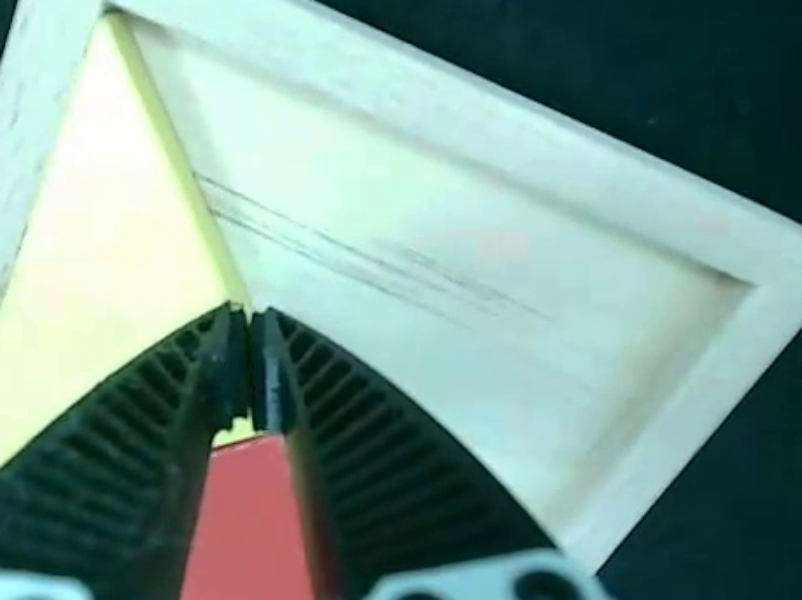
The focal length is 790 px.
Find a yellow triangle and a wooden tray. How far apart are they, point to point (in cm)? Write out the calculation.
Yellow triangle: pixel (123, 258), depth ≈ 12.1 cm
Wooden tray: pixel (575, 300), depth ≈ 12.2 cm
Gap across the image ≈ 6.9 cm
Depth gap = 12.2 − 12.1 = 0.1 cm
Distance = √(gap across the image² + depth gap²) = √(6.9² + 0.1²) = 6.9 cm
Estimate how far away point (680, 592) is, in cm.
14.8
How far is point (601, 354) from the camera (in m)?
0.125
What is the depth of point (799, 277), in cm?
11.6
